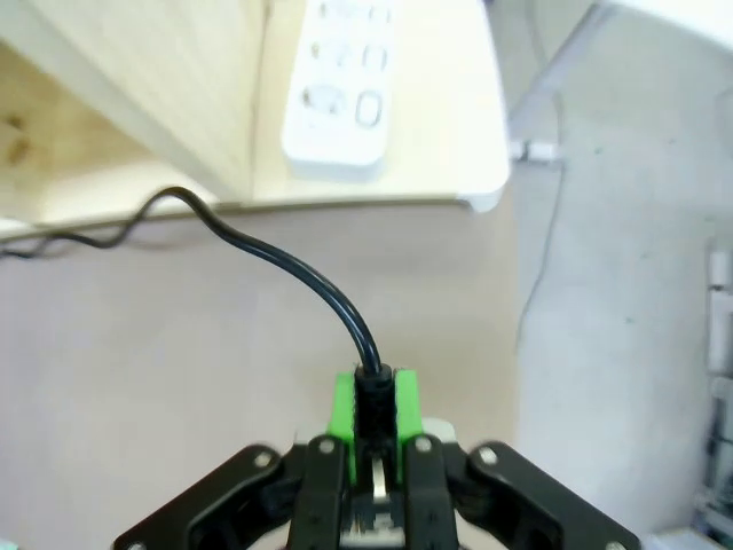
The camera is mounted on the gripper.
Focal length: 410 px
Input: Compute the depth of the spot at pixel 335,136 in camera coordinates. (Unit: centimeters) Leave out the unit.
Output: 26.0
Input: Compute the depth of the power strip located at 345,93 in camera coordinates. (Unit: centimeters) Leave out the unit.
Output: 26.3
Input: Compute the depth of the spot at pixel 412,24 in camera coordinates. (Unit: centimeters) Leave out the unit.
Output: 30.8
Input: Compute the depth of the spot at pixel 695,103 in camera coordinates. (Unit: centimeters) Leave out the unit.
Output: 129.4
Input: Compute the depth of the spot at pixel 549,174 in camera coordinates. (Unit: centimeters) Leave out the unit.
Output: 126.5
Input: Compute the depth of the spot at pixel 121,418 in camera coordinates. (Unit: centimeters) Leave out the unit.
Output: 33.9
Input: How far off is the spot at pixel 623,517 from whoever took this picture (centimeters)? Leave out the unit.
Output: 120.6
